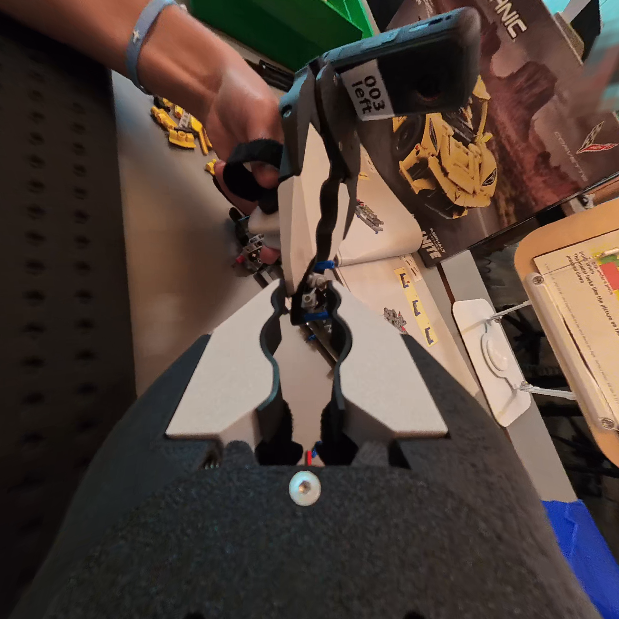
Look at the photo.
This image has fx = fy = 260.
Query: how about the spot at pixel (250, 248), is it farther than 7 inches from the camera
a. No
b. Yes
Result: b
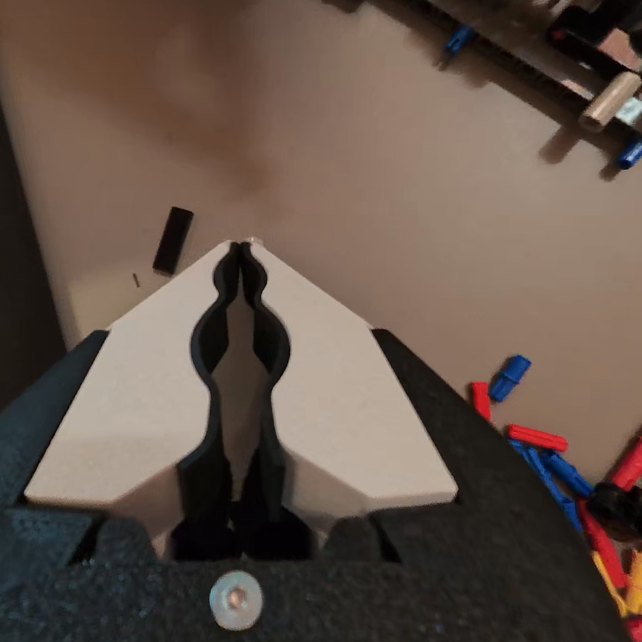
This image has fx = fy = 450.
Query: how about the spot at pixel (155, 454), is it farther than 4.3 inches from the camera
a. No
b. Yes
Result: a
